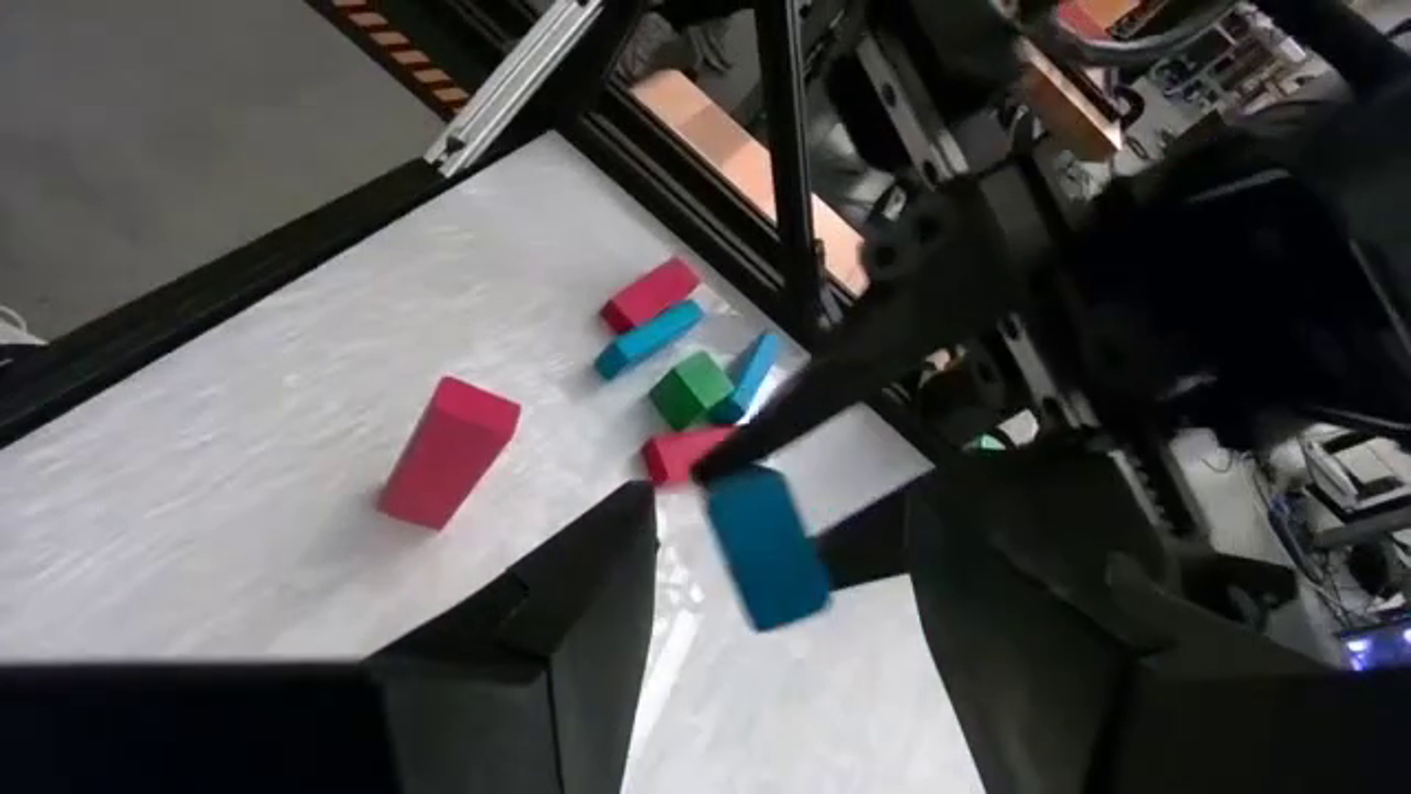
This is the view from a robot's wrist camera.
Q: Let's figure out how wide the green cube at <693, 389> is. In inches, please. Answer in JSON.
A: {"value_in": 1.2}
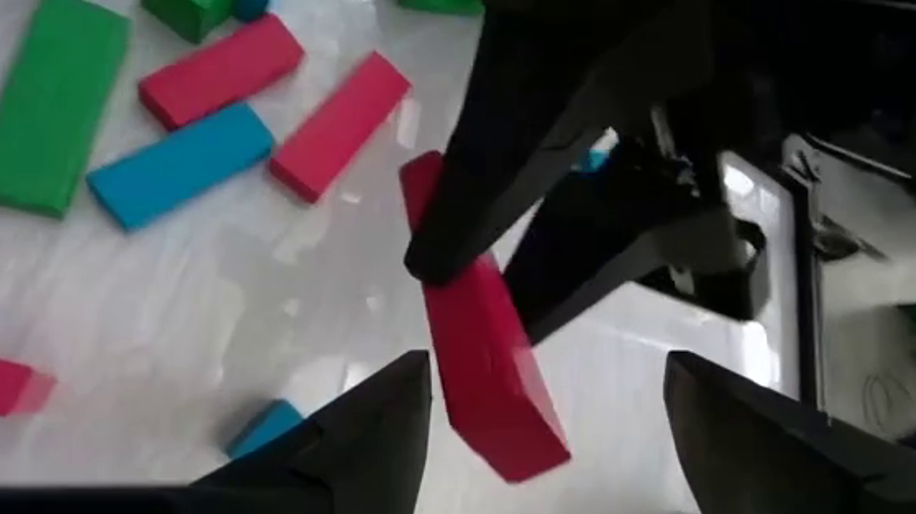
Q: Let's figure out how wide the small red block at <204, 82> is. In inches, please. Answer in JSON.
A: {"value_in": 1.1}
